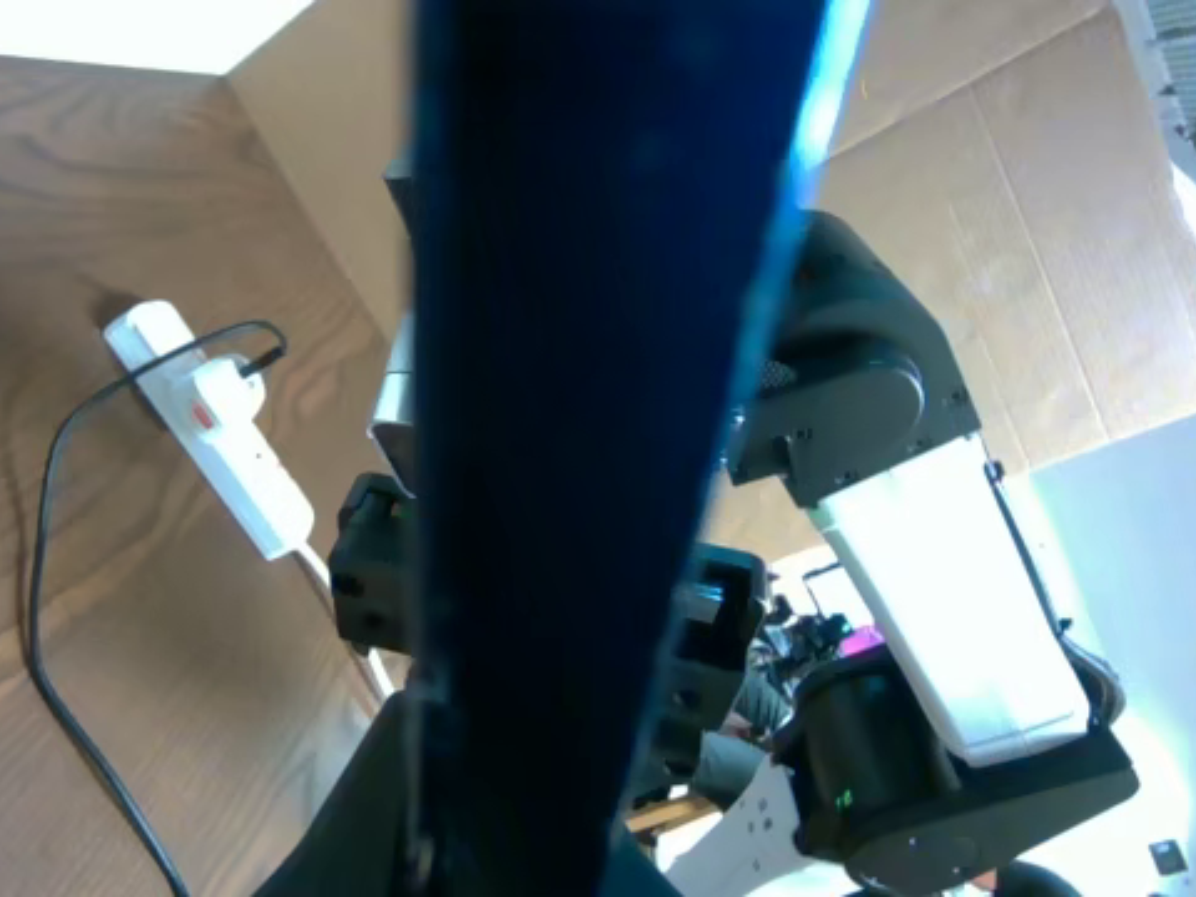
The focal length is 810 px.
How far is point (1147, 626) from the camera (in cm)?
343.3
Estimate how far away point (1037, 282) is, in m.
0.79
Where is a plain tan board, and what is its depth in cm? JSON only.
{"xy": [1065, 110], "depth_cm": 73.3}
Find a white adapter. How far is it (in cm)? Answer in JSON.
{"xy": [208, 399], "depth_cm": 54.4}
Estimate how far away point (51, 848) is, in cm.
37.2
